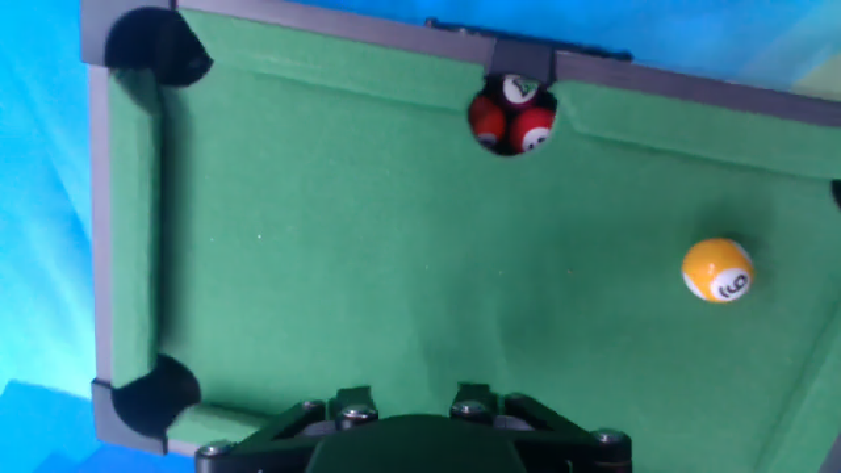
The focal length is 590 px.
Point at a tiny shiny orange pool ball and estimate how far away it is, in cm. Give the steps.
Location: (716, 271)
Edges: (699, 241), (735, 299)
Size in the image = sqrt((735 - 699)^2 + (299 - 241)^2) = 68 px
Real size: about 2.5 cm
Distance = focal length * real size / size in the image = 590 * 2.5 / 68 = 21.7 cm
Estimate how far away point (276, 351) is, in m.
0.297
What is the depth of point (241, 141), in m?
0.261
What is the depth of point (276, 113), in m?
0.255
